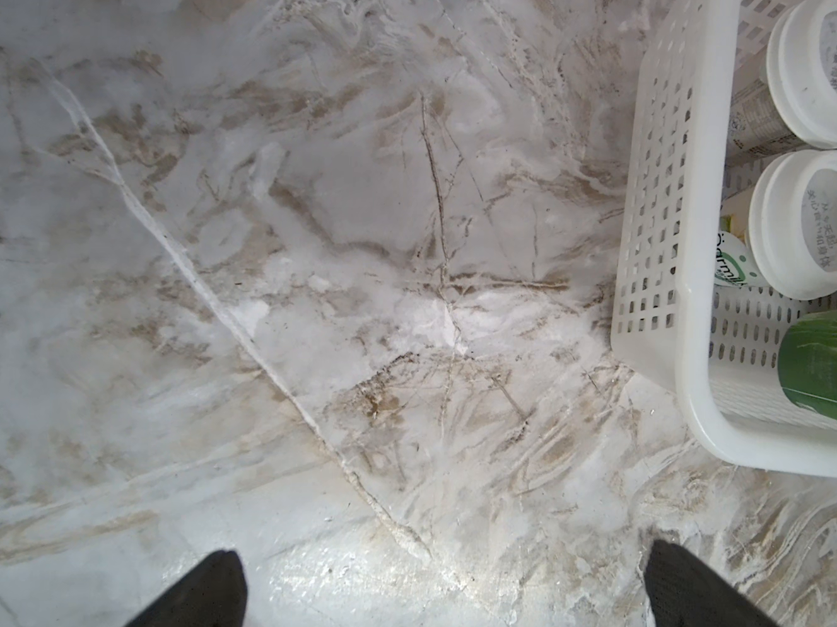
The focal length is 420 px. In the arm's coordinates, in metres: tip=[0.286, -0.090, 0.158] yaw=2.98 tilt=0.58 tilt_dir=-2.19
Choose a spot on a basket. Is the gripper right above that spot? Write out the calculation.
Basket: at (699, 335)
Where the gripper would land: (375, 434)
Offset right in the picture ≈ 0.115 m
Offset up in the picture ≈ 0.049 m
Picture right, in the arm's axes = (cos(yaw), sin(yaw)) = (cos(2.98), sin(2.98)) = (-0.987, 0.161)
Picture up, in the arm's axes = (-sin(yaw), cos(yaw)) = (-0.161, -0.987)
Move = offset right × picture right + offset up × picture up = 0.115 × (-0.987, 0.161) + 0.049 × (-0.161, -0.987) = (-0.121, -0.030) m
New position = tip + move = (0.286, -0.090) + (-0.121, -0.030) = (0.165, -0.120) m
Distance to move = √((-0.121)² + (-0.030)²) = 0.125 m
Lined up (within 0.02 m)? 0.125 ≥ 0.02, so no
